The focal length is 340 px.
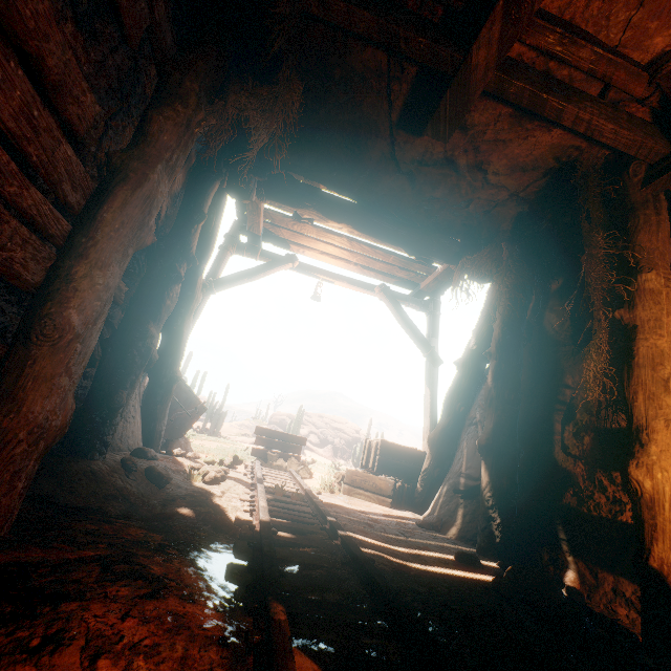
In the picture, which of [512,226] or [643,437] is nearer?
[643,437]

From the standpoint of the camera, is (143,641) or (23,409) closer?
(143,641)

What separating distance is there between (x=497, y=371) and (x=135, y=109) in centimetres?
488

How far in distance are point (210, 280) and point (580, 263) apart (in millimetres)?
5896

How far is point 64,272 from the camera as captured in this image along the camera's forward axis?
1.80m

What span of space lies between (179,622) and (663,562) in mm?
2983

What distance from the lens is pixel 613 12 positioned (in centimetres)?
253

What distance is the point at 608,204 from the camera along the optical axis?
150 inches

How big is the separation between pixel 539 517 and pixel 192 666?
420 cm

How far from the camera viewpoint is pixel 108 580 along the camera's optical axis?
1.41m

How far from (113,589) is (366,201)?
491cm

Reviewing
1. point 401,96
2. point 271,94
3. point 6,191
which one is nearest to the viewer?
point 6,191

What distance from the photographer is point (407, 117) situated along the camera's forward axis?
3.61 metres

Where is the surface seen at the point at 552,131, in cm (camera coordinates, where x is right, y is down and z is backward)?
(223, -210, -346)

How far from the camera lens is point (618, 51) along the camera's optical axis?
270cm

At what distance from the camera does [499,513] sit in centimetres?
399

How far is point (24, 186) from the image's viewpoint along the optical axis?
1.54 metres

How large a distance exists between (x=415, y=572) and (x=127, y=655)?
2365mm

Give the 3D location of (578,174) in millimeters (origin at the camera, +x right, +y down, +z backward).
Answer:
(2613, -1732, -3611)

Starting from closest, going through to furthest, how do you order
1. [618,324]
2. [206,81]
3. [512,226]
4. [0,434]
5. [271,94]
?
1. [0,434]
2. [206,81]
3. [271,94]
4. [618,324]
5. [512,226]

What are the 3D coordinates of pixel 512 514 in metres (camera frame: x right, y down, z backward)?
(2.09, 2.12, -3.98)

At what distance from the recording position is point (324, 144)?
4.13 meters

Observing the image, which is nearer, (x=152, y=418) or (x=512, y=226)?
(x=512, y=226)
